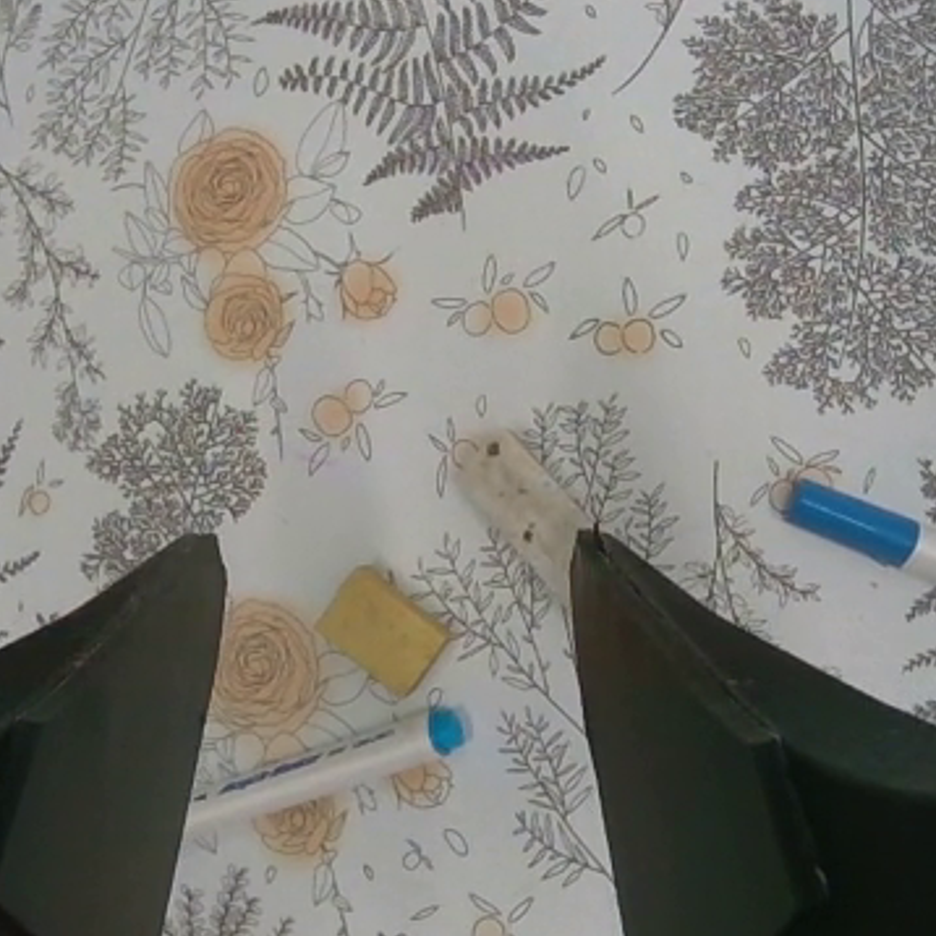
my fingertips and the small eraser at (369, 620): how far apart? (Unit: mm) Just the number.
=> 139
